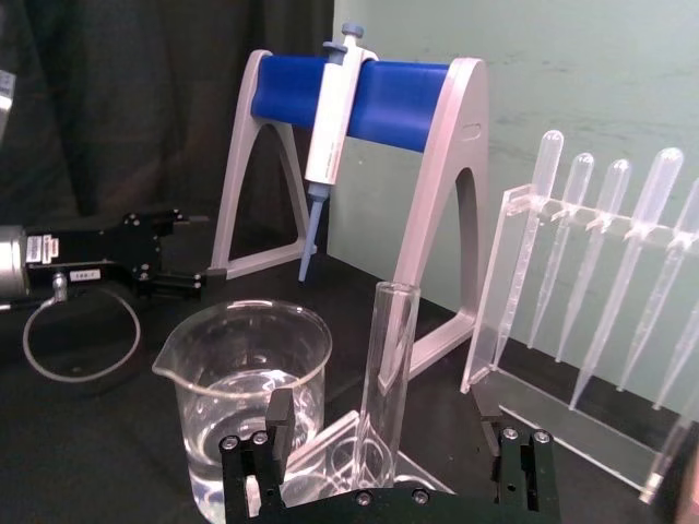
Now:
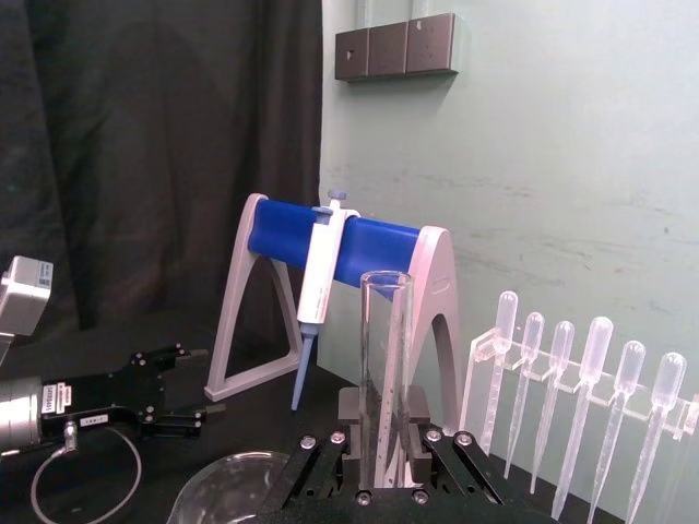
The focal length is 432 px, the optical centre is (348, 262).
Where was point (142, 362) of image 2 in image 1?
[136, 223]
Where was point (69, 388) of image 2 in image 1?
[56, 240]
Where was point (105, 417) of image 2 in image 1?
[97, 273]
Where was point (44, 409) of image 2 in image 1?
[28, 259]
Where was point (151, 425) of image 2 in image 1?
[146, 282]
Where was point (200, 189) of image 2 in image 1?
[200, 67]
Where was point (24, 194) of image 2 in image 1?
[0, 55]
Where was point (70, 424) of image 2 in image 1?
[58, 275]
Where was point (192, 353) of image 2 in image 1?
[191, 219]
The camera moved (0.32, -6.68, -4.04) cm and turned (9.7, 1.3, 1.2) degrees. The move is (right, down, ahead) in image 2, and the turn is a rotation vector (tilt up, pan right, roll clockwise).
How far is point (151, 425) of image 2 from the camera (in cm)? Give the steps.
Same point in image 1: (146, 282)
Lens distortion: small
Without the rotation = (146, 282) rotated by (-9.7, -1.3, -1.2) degrees = (130, 362)
Parallax in y = 362 − 425 = -63 px
Pixels from centre = 362 − 262 = 100 px
Depth = (focal length × move down − pixels from centre × move ahead) ÷ parallax = (432 × (-6.68) − 100 × (-4.04)) ÷ (-63) = (-2885.76 − (-404)) ÷ (-63) = -2481.76 ÷ (-63) = 39.4 cm
